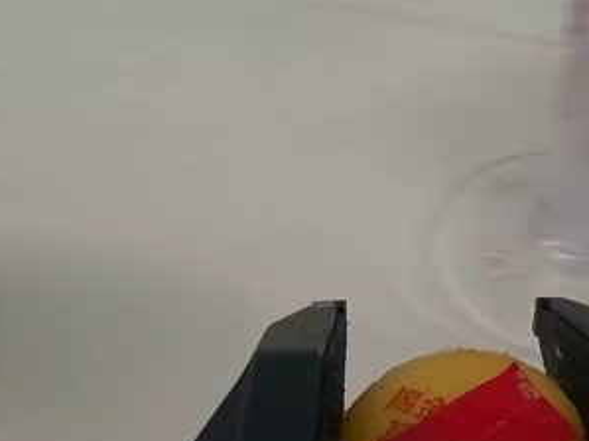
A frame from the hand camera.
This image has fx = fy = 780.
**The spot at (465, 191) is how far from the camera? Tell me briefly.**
22.6 centimetres or so.

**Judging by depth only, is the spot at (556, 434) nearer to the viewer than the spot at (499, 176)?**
Yes.

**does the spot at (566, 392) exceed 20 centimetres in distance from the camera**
No.

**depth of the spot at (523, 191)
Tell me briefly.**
It's about 22.3 centimetres away.

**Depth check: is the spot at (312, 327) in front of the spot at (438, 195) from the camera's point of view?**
Yes.

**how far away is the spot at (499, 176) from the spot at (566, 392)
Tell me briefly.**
Straight line: 15.2 centimetres.

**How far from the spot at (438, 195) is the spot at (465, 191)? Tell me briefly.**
The distance is about 0.8 centimetres.

